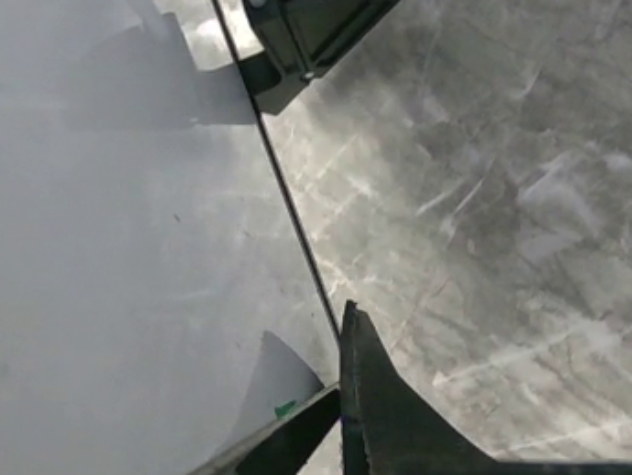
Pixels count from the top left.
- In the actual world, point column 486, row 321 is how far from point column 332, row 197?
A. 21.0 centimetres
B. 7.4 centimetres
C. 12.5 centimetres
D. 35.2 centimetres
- B
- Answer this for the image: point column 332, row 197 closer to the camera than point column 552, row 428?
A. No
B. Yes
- A
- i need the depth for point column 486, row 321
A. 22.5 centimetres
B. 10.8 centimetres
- A
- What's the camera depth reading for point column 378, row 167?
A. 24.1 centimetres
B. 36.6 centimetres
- A
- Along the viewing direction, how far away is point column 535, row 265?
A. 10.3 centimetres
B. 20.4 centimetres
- B
